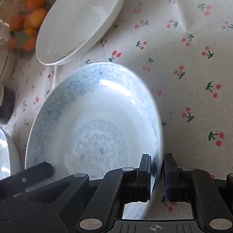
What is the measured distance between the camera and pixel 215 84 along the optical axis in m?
0.16

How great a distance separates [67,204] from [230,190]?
0.06 metres

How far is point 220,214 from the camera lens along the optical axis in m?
0.06

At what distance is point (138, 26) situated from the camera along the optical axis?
9.10 inches

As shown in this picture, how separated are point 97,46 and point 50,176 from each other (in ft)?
0.53

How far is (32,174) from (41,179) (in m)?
0.02

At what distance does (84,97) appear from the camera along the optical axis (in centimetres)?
20.8

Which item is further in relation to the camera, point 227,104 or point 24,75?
point 24,75

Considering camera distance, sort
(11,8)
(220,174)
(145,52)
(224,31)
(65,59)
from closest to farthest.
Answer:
(220,174), (224,31), (145,52), (65,59), (11,8)

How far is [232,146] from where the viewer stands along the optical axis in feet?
0.45

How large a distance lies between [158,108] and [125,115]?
30 millimetres

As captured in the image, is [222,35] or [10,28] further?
[10,28]

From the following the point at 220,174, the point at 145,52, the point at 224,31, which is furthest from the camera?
the point at 145,52

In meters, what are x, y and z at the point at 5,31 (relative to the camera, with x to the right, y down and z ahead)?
(-0.205, -0.146, 0.342)

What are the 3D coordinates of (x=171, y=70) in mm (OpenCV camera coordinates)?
(47, -40, 188)

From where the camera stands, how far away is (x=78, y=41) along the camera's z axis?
295mm

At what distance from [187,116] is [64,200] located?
0.12 meters

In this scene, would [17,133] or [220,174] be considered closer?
[220,174]

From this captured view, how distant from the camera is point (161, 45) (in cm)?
20.3

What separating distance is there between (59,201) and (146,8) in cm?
22.7

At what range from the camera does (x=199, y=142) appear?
15.5 cm

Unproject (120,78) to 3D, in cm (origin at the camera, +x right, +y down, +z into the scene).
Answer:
(0.3, -2.9, 17.1)

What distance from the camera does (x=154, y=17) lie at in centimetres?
22.1
